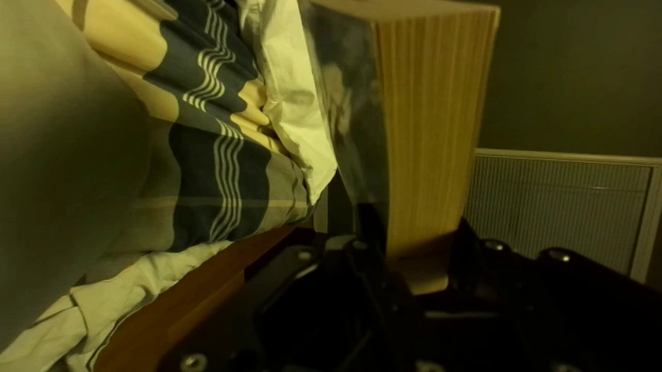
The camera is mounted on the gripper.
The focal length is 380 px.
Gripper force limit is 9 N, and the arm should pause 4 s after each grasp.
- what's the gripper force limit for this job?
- The gripper force limit is 9 N.
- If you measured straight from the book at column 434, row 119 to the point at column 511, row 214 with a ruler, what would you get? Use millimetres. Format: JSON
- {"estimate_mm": 2410}
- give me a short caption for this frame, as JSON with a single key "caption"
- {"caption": "Wrist camera view of a gripper in a dim room beside striped bedding"}
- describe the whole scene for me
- A black gripper is at the bottom of the frame with a thick, tan-edged block of pages, likely a book, upright at its jaws. On the left is rumpled bedding with dark blue and cream areas and white stripes, over a brown wooden surface. The room is dim, and a pale-framed ribbed panel stands on the right.
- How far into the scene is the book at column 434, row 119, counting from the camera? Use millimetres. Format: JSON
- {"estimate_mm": 106}
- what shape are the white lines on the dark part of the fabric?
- They're thin parallel stripes that turn wavy where the fabric folds.
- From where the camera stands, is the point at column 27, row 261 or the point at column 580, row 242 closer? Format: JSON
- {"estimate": "point at column 27, row 261"}
